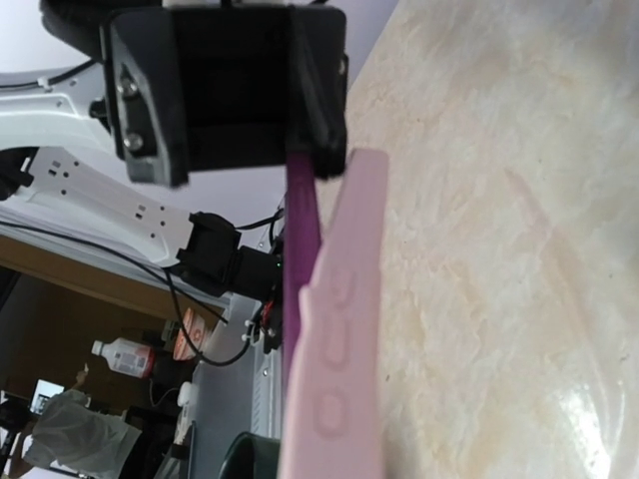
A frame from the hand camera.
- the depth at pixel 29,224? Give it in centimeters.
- That's 84.1 cm.
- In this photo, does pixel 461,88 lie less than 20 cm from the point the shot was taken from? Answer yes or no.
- no
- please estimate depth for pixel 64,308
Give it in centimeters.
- Roughly 535.9 cm from the viewpoint.
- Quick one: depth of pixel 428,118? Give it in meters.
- It's about 0.418 m away.
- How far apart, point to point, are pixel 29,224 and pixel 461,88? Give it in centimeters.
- roughly 78.2 cm
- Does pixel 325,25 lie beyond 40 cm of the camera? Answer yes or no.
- no
